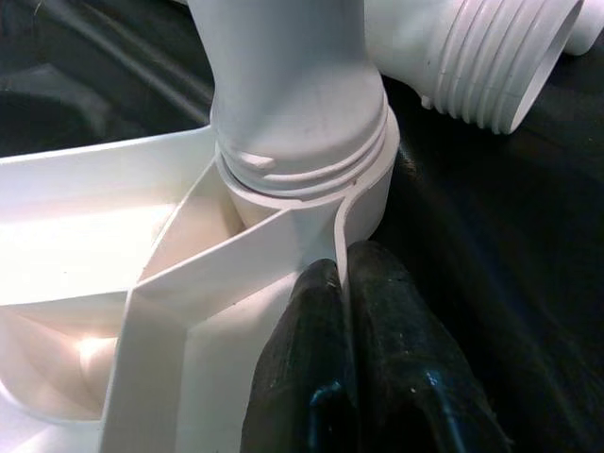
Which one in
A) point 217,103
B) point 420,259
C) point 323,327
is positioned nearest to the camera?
point 323,327

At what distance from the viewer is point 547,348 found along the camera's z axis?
108mm

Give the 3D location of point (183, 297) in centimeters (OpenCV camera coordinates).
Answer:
(-3.9, 2.3, 12.2)

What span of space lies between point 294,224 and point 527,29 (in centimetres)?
8.4

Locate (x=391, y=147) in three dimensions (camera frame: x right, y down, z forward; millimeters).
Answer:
(24, -21, 106)

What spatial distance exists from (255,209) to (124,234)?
0.084 metres

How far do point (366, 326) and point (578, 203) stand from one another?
11.4 cm

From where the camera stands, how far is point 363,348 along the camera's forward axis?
0.210ft

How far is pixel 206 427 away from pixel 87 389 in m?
0.047

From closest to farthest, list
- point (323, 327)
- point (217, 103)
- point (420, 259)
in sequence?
point (323, 327)
point (217, 103)
point (420, 259)

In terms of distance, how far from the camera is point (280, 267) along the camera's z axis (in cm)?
12.2

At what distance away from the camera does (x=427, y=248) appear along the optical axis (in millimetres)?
130

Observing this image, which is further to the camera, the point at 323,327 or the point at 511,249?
the point at 511,249

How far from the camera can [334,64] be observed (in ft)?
0.254

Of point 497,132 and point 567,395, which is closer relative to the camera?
point 567,395

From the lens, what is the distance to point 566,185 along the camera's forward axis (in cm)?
13.9

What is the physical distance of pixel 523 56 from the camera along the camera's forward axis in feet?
0.362

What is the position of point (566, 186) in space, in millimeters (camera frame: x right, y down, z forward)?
(95, -14, 138)

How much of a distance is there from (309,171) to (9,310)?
0.378ft

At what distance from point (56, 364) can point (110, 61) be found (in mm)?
171

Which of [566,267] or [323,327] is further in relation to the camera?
[566,267]

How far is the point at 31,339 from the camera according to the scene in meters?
0.131

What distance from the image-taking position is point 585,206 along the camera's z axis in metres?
0.134
